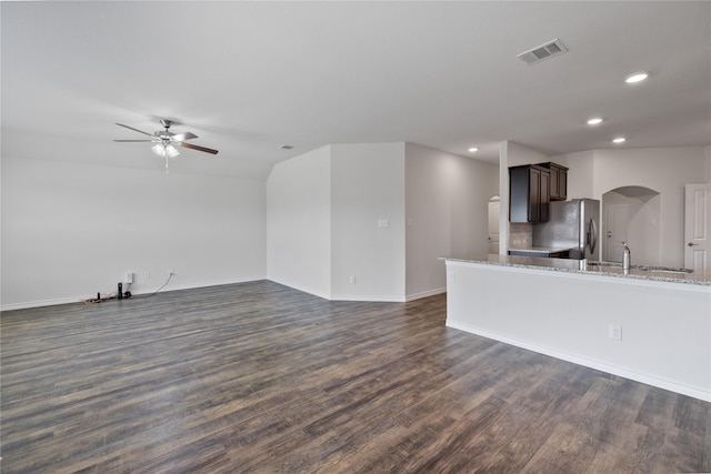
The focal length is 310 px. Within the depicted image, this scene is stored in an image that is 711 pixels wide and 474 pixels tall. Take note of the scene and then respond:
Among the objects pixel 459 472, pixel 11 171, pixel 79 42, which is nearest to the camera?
pixel 459 472

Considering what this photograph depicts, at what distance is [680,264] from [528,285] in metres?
4.45

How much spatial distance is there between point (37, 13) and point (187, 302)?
169 inches

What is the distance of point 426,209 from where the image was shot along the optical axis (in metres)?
5.53

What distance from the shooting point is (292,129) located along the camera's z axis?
4.36 m

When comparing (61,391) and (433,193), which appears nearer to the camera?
(61,391)

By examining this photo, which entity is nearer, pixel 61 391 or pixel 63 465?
pixel 63 465

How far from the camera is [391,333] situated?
3.75 m

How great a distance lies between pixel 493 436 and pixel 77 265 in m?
6.71

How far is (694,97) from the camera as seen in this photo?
324cm

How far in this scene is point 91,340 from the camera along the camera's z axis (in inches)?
142

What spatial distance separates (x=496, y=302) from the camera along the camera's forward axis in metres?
3.59

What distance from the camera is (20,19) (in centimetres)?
200

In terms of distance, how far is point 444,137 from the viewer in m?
4.81

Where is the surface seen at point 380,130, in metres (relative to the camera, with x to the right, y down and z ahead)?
(0.36, -1.52, 4.43)

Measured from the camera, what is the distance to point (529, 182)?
195 inches

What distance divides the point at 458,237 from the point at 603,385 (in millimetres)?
3835

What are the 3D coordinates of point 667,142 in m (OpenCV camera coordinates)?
(5.10, -1.54, 5.09)

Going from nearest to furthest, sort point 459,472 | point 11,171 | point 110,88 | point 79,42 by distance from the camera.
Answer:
point 459,472 < point 79,42 < point 110,88 < point 11,171

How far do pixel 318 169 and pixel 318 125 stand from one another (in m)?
1.43

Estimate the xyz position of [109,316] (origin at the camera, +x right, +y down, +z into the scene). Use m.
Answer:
(-3.56, 1.16, 4.50)

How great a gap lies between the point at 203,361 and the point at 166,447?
1.22 metres

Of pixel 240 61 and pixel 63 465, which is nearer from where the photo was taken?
pixel 63 465
